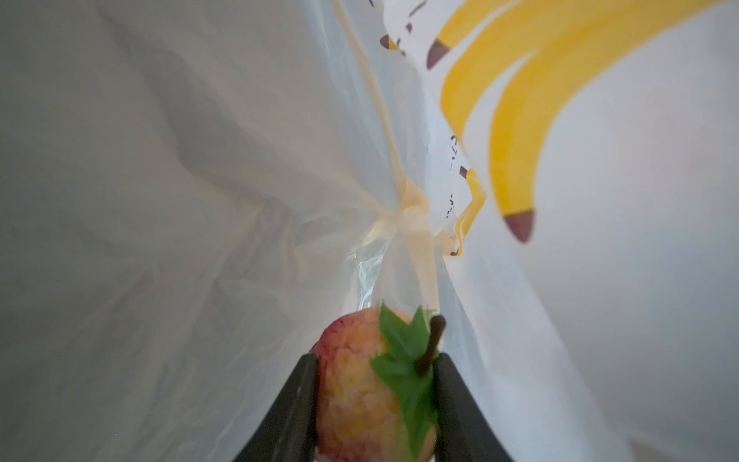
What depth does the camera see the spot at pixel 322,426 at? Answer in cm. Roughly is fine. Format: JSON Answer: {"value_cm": 8}
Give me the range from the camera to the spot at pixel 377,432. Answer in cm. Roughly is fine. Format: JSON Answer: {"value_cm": 7}
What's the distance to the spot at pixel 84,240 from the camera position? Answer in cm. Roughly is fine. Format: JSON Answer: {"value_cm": 9}
